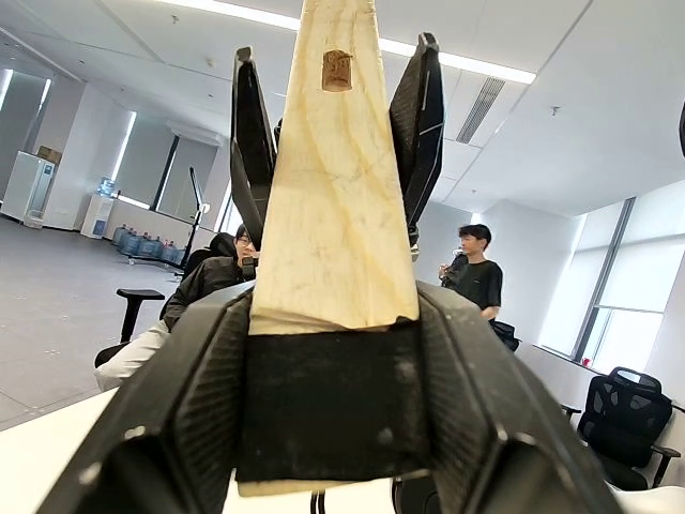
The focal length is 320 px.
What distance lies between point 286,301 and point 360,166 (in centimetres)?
4.6

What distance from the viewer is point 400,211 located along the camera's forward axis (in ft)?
0.29

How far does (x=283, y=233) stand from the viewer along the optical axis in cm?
8.7

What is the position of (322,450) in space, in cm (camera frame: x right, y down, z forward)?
(-0.4, 3.8, 6.9)

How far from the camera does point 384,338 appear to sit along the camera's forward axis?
2.96 inches

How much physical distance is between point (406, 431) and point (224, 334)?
4.4 cm

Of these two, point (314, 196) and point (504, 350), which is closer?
point (504, 350)

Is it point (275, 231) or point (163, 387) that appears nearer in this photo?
point (163, 387)

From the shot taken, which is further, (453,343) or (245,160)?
(245,160)

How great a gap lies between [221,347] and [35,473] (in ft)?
1.90

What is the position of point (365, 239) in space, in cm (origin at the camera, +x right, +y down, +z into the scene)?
(0.6, -0.9, 8.5)

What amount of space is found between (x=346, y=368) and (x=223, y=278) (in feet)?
4.93

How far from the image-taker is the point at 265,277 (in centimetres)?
8.1

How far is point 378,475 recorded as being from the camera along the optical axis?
0.222ft

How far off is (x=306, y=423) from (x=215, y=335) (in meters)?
0.03

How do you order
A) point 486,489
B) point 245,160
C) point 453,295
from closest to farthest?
point 486,489
point 453,295
point 245,160

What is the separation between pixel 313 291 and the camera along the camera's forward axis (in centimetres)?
7.9

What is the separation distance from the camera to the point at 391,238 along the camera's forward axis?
8.5cm

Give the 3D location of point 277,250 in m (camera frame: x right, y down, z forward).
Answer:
(-0.017, -0.006, 0.085)

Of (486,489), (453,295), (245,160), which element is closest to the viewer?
(486,489)

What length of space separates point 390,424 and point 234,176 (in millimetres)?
96

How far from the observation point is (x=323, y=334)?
7.6 centimetres

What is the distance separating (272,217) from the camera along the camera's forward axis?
0.294 ft
